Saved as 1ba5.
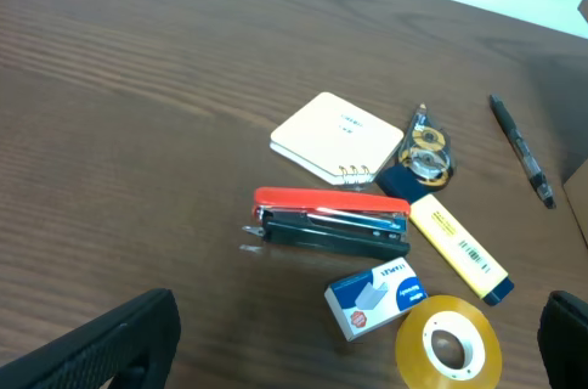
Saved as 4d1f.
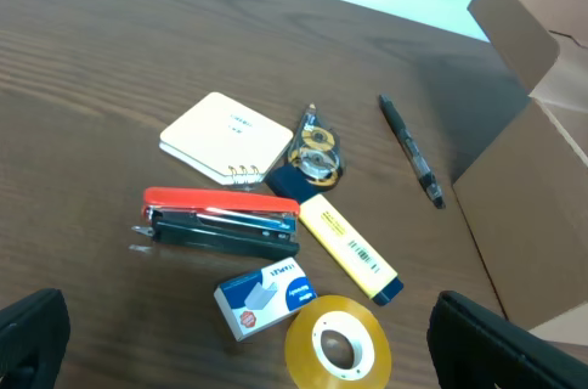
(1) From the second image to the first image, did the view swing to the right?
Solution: no
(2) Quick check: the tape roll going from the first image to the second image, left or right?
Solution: left
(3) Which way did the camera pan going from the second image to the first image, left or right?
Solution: left
